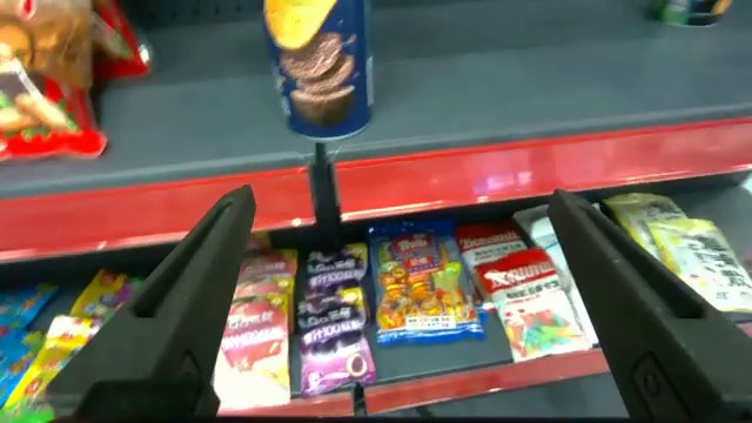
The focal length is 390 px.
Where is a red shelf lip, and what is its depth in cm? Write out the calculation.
Position in the image: (136, 215)
Opposite edges: (151, 185), (157, 242)
Span in pixels = √((157 - 151)² + (242 - 185)²) = 57 px
Physical span ≈ 4.0 cm
Distance = focal length × physical span / span in pixels = 390 × 4.0 / 57 = 27.4 cm
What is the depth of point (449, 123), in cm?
28.2
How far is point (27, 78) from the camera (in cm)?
26.6
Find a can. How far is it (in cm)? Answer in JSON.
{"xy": [317, 28], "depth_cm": 22.3}
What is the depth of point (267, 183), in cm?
25.9
